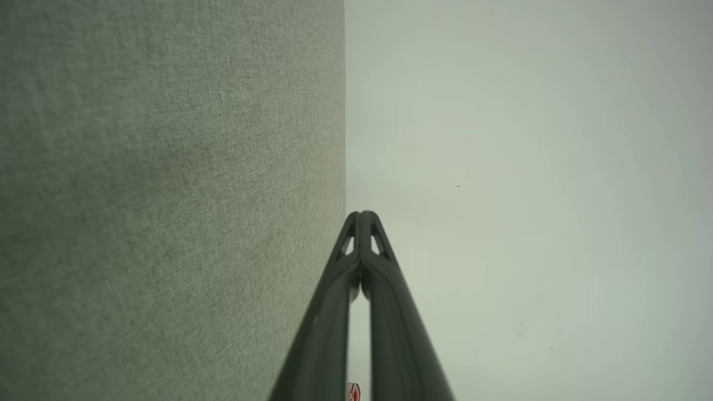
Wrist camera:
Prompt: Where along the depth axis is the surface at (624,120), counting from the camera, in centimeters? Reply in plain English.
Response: Along the camera's viewing axis, the surface at (624,120) is 35.4 cm out.

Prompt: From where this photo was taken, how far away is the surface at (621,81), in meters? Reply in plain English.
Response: Along the camera's viewing axis, the surface at (621,81) is 0.342 m out.

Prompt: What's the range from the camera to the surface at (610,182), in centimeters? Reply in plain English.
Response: The distance between the lens and the surface at (610,182) is 38.0 cm.

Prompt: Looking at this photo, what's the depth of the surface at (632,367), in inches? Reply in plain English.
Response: In camera coordinates, the surface at (632,367) has a depth of 18.3 in.

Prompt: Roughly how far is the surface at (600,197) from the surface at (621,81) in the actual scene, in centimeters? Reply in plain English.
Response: The actual distance between the surface at (600,197) and the surface at (621,81) is close to 16.3 cm.

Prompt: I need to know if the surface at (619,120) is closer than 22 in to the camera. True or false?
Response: true

